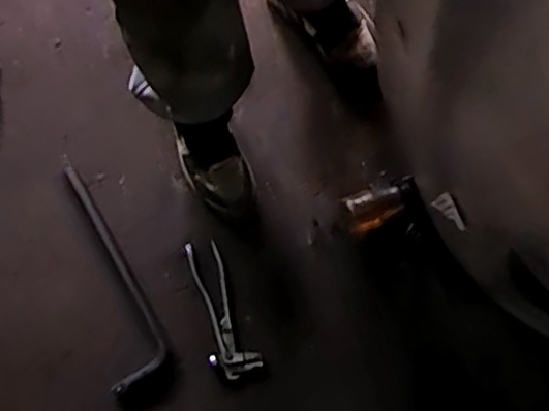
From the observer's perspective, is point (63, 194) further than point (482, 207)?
Yes

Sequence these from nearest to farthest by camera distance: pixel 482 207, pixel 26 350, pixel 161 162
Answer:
pixel 482 207
pixel 26 350
pixel 161 162

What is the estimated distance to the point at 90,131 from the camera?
1224 mm

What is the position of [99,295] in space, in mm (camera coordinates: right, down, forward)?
(-335, 173, 1233)

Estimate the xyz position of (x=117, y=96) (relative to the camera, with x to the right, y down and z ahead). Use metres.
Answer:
(-0.304, -0.211, 1.242)

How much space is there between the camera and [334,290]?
1138 millimetres

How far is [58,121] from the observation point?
4.037 ft

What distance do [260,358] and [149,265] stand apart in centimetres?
25.4

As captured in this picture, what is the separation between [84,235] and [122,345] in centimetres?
24.6

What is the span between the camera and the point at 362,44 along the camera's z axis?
1171 millimetres

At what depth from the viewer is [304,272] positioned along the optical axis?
1.131 meters

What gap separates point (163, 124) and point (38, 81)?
255mm

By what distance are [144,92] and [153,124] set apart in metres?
0.236

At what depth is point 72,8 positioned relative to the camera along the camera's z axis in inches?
49.81

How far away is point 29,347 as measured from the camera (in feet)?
3.581

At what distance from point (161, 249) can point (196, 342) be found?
17.7 cm

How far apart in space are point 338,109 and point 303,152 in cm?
10.2

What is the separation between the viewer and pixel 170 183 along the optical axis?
1.184 metres

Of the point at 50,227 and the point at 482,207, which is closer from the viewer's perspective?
the point at 482,207

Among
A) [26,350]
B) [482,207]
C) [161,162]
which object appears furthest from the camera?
[161,162]

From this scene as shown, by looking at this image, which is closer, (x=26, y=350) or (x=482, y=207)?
(x=482, y=207)

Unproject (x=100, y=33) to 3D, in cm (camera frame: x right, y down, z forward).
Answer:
(-34.1, -33.8, 126.3)

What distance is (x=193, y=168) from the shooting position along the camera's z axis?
3.792ft
